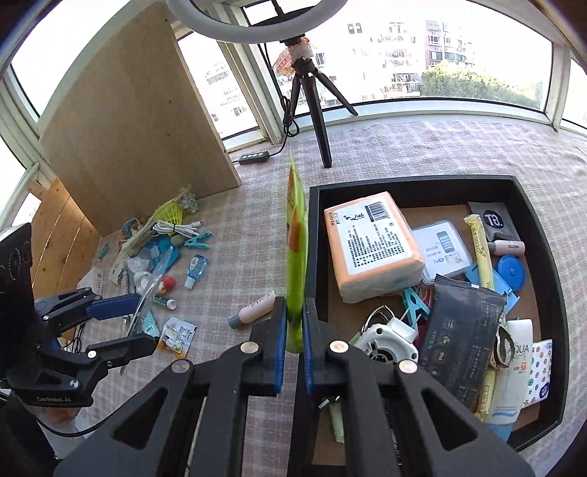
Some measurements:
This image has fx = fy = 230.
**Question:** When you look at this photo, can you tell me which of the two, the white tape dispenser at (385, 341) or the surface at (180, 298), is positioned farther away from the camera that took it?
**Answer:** The surface at (180, 298)

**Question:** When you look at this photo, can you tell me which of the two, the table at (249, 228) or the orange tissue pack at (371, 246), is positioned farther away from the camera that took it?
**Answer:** The table

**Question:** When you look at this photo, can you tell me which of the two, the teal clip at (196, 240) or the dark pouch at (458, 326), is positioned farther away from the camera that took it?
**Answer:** The teal clip

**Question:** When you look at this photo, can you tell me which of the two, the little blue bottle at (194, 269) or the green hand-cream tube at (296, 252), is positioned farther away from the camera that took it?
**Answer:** The little blue bottle

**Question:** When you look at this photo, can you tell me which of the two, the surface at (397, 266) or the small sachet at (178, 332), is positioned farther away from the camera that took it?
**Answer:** The small sachet at (178, 332)

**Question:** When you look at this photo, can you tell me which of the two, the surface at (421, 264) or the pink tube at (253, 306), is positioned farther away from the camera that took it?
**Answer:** The pink tube at (253, 306)

